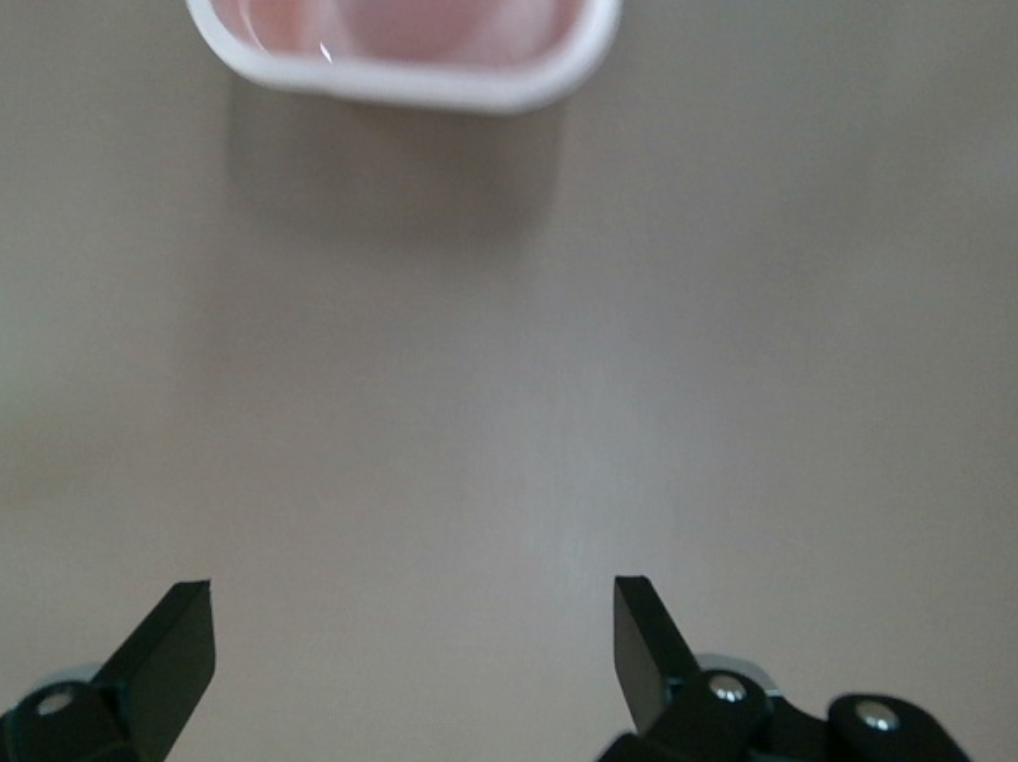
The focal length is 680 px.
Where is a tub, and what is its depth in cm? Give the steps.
Pixel: (404, 85)
Edge pixels: (191, 15), (619, 15)
Apparent size = 619 - 191 = 428 px
Actual size ≈ 23.1 cm
Distance from the camera = focal length × actual size / apparent size = 680 × 23.1 / 428 = 36.7 cm
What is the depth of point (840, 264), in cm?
49.0
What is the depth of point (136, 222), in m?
0.532
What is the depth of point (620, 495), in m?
0.522
